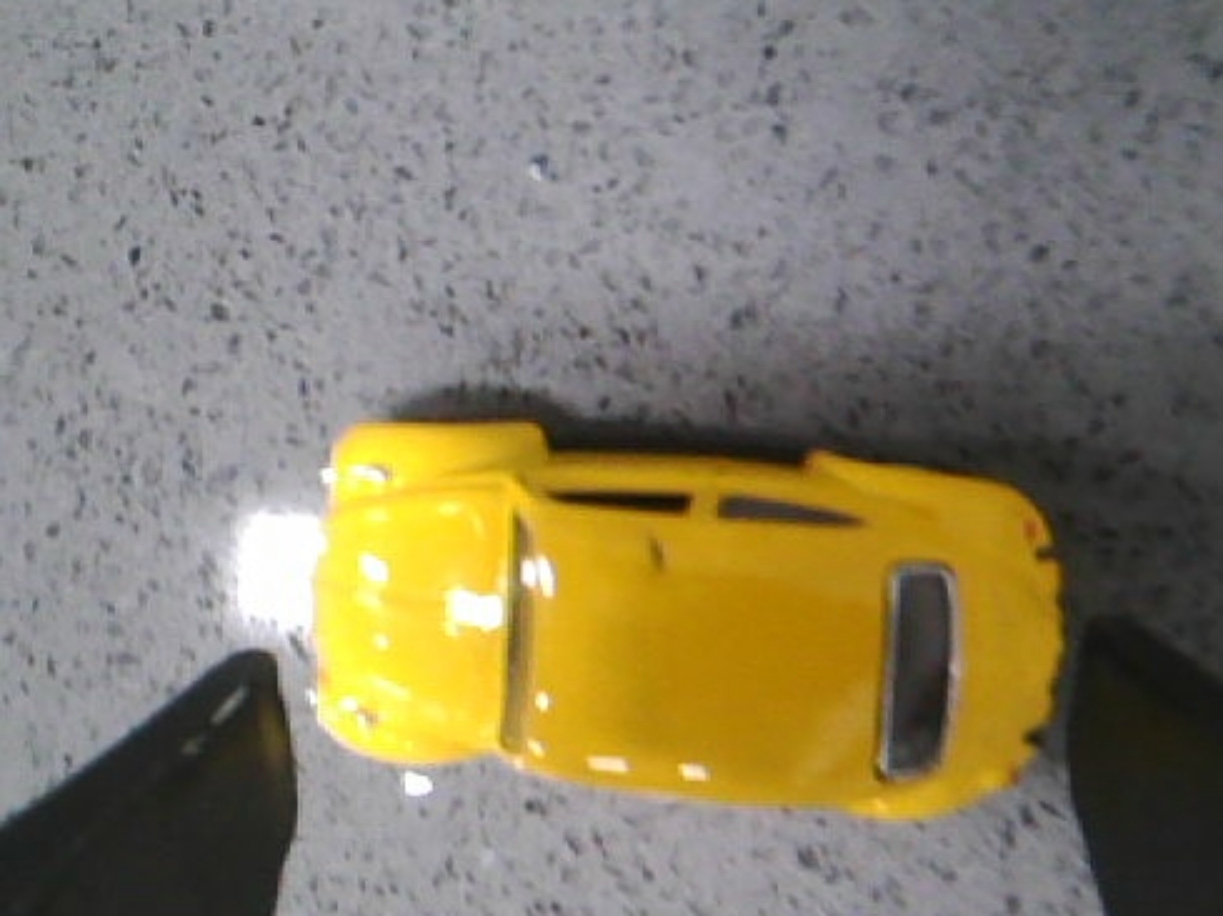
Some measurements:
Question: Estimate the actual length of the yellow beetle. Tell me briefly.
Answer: 4.0 in, roughly.

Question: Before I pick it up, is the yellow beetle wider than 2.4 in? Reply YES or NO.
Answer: NO.

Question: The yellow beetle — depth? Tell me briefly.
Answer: 5.8 in from the camera.

